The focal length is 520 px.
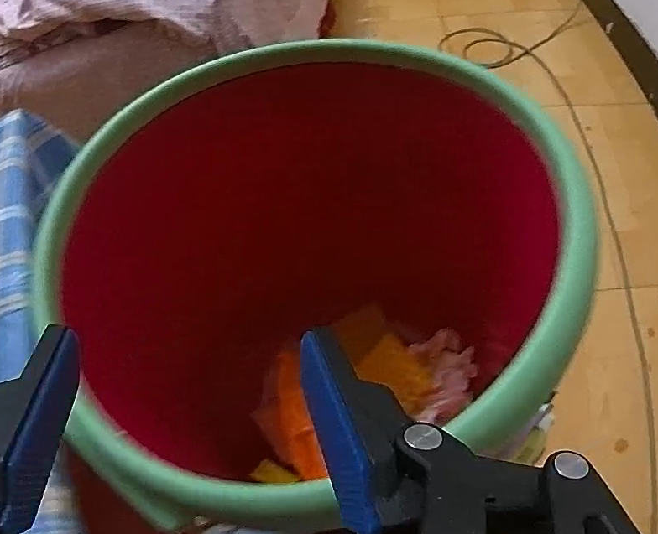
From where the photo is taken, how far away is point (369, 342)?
41.0 cm

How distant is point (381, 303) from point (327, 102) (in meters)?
0.176

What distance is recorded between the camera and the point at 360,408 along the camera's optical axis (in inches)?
3.62

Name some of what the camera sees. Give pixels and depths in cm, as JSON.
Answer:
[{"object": "orange bag", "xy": [290, 407], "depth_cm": 34.3}, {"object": "red bin", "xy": [574, 234], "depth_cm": 16.5}]

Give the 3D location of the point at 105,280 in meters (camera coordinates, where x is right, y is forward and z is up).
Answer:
(-0.116, 0.255, -0.009)

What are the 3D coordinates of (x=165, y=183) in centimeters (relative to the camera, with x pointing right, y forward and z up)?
(-9.2, 28.2, 4.7)

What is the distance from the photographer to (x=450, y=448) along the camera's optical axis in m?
0.082

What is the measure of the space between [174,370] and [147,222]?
0.099m

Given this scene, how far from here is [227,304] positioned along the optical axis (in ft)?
1.176

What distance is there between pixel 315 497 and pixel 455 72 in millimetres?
200

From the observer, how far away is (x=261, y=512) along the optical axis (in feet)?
0.472

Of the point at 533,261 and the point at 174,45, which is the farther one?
the point at 174,45

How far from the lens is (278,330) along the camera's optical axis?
1.331 feet

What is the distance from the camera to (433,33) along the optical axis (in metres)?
1.382

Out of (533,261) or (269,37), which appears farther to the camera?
(269,37)

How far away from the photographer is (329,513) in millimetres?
142

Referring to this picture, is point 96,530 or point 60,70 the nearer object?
point 96,530

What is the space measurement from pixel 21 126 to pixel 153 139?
196 millimetres
